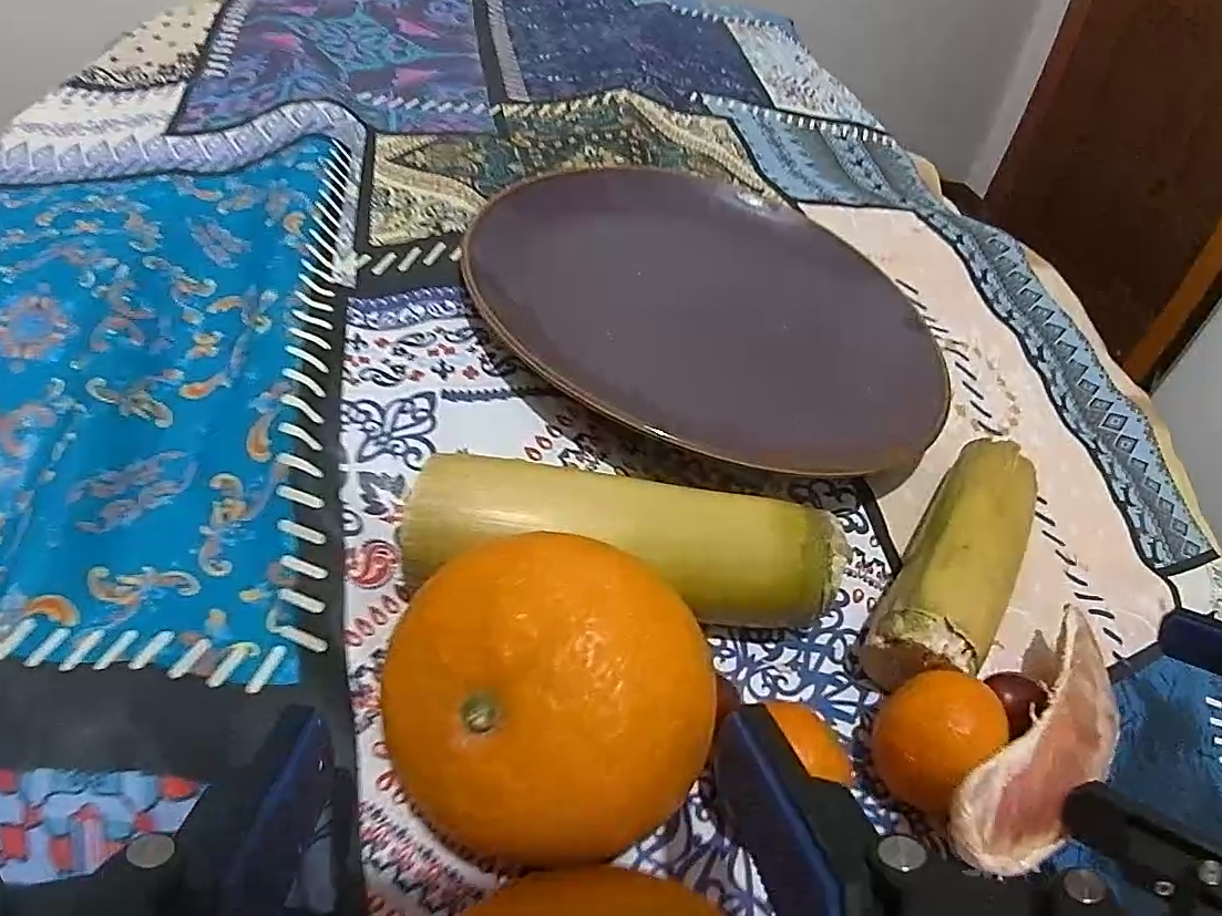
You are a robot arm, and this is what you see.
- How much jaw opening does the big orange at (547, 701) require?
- The breadth of the big orange at (547, 701) is about 6.2 centimeters.
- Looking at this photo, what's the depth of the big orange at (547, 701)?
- The distance between the lens and the big orange at (547, 701) is 10.8 centimeters.
